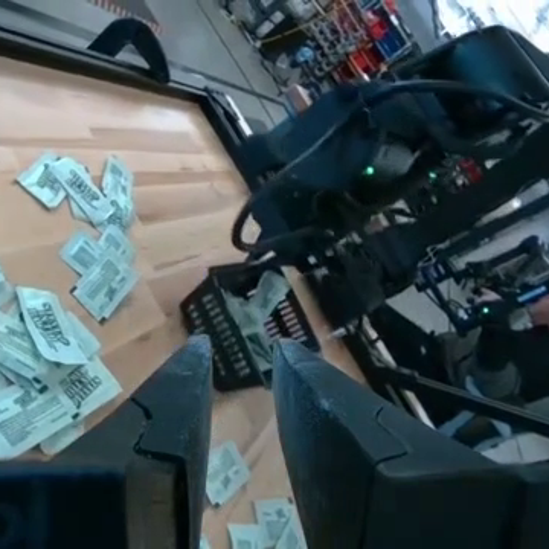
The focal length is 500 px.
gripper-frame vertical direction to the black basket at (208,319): down
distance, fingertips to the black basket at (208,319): 32.4 centimeters
